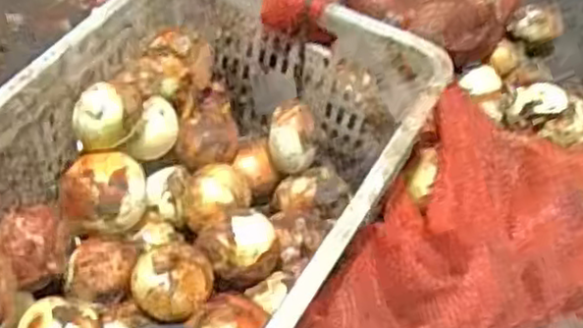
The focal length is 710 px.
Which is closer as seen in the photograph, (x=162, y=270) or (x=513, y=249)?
(x=162, y=270)

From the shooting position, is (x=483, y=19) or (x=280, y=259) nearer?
(x=280, y=259)

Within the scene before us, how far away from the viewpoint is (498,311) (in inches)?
25.65

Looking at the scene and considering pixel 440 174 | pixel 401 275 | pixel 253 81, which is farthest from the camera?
pixel 253 81

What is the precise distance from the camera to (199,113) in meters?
0.890

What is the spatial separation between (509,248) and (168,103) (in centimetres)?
42.3

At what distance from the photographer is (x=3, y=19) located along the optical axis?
115.8 cm

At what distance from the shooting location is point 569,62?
49.04 inches

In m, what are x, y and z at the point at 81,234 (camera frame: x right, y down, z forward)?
(-0.237, 0.080, 0.780)

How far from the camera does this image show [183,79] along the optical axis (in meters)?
0.865

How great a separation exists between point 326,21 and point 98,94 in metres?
0.273

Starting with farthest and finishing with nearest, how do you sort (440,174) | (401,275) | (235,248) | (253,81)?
1. (253,81)
2. (440,174)
3. (235,248)
4. (401,275)

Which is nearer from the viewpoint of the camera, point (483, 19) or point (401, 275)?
point (401, 275)

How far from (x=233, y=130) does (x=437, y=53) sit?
24.9cm

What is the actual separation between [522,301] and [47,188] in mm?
529

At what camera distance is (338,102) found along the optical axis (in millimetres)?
914

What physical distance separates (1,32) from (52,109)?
0.472 meters

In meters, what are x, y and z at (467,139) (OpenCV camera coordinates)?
(0.210, -0.029, 0.906)

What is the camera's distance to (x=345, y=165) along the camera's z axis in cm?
96.8

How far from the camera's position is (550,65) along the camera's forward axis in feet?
4.083

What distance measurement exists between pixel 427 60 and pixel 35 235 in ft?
1.504

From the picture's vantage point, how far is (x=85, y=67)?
2.516 feet

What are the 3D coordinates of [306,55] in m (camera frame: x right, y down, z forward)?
(0.017, -0.132, 0.881)
